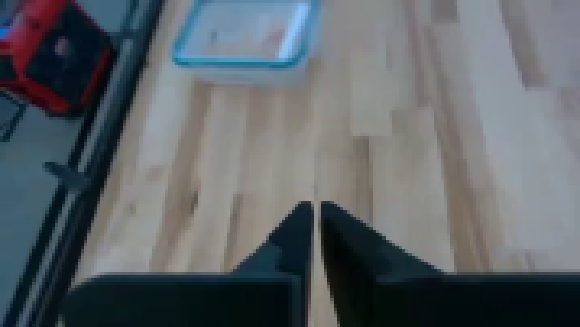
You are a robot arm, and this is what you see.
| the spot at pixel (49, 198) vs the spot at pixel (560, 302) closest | the spot at pixel (560, 302) |
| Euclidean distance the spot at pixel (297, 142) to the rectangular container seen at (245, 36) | 8.1 inches |
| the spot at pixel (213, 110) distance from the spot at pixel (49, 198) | 9.7 inches |
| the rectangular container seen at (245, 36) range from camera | 17.4 inches |
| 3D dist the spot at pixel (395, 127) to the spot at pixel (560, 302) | 12.2 inches |
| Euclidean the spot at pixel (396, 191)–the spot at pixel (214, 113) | 9.9 inches |
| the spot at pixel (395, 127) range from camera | 12.9 inches |
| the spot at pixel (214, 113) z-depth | 15.6 inches |
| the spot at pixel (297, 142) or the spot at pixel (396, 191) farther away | the spot at pixel (297, 142) |
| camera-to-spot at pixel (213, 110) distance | 15.7 inches |
